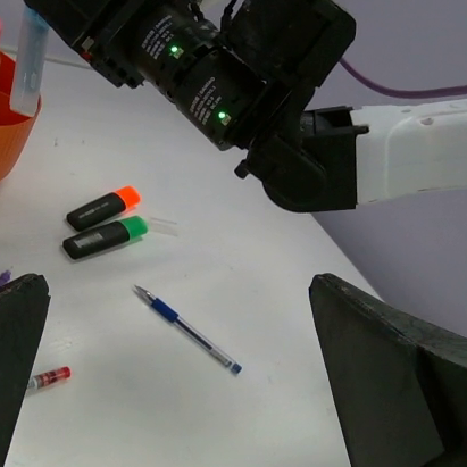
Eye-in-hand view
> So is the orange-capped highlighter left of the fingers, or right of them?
left
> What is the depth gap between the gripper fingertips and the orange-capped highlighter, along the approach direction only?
approx. 258 millimeters
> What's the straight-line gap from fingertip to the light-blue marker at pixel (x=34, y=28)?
approx. 297 millimeters
